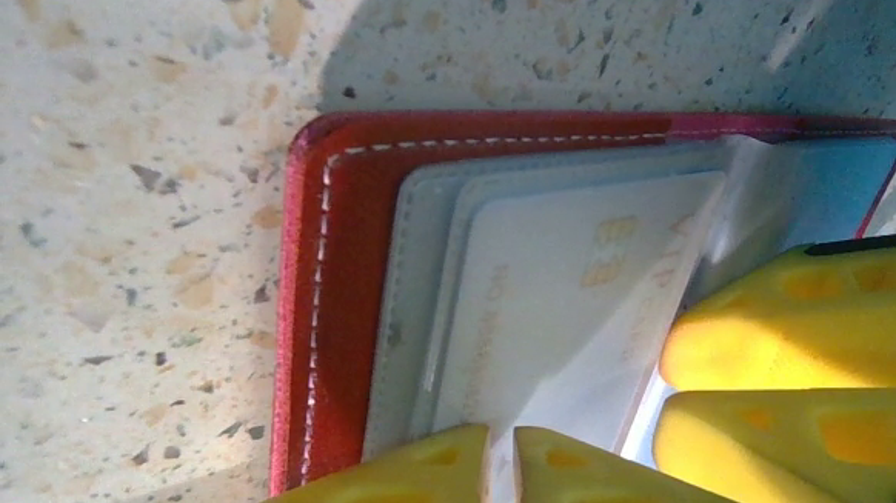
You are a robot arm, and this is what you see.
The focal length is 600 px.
claw alignment to the red card holder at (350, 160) (centimetres) ... left: 1.6 and up: 5.1
estimated depth of the red card holder (centimetres) ... 6.3
